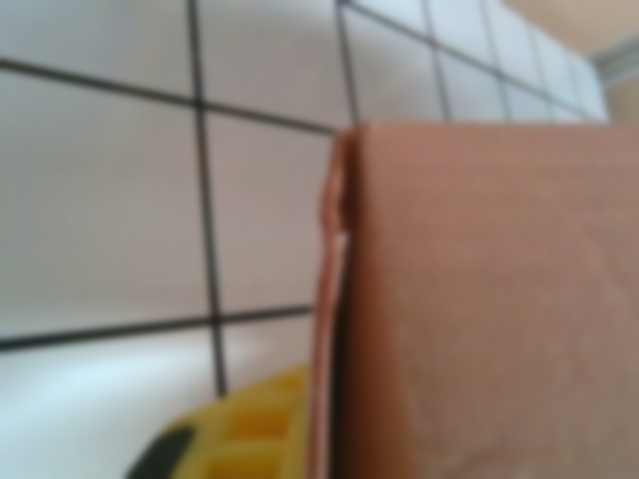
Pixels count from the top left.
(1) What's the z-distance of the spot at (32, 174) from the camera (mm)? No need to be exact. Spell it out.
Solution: One hundred forty millimetres
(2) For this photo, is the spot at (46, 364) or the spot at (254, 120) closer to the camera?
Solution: The spot at (46, 364)
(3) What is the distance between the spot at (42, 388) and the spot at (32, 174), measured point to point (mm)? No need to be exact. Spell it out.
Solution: Seventy-five millimetres
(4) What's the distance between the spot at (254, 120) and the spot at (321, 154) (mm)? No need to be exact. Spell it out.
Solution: Forty-three millimetres
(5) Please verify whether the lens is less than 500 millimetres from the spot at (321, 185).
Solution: Yep
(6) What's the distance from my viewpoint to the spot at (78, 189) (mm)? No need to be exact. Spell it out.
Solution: One hundred forty-eight millimetres
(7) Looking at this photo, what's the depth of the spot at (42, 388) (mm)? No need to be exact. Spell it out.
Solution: One hundred twenty-nine millimetres
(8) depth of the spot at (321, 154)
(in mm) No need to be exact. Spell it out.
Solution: Two hundred twenty-three millimetres
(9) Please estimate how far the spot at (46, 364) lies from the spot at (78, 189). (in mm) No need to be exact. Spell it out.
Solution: Sixty-three millimetres
